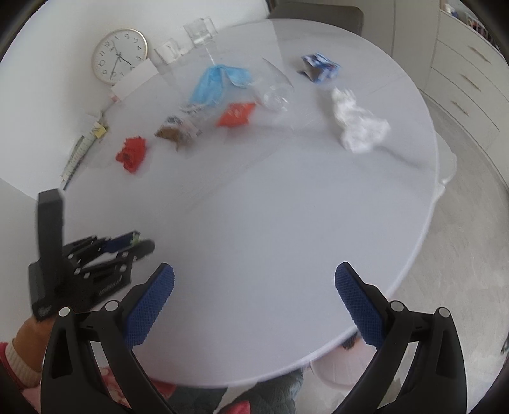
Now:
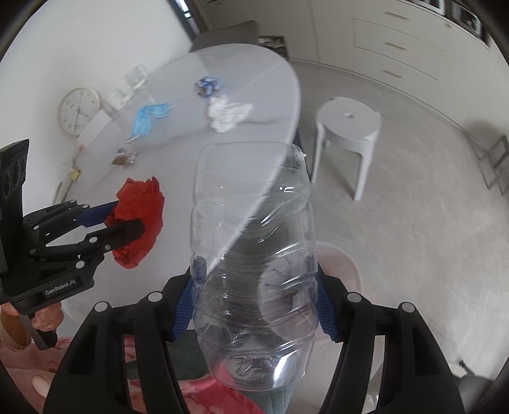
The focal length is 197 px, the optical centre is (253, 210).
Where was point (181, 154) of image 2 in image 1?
[281, 161]
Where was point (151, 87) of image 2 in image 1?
[218, 45]
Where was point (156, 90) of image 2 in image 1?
[226, 50]
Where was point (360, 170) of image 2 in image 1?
hidden
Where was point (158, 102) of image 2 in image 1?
[232, 64]
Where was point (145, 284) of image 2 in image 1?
[201, 346]
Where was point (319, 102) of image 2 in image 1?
hidden
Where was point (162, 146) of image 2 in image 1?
[244, 132]
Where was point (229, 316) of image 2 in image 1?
moved
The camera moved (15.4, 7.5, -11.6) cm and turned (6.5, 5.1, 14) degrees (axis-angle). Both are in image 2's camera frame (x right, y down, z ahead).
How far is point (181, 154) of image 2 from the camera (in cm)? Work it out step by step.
In image 1: (281, 161)
Lens distortion: too large to triangulate
Depth ≈ 38.3 cm
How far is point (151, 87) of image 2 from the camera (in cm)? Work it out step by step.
In image 1: (218, 45)
Lens distortion: too large to triangulate
Depth ≈ 67.0 cm
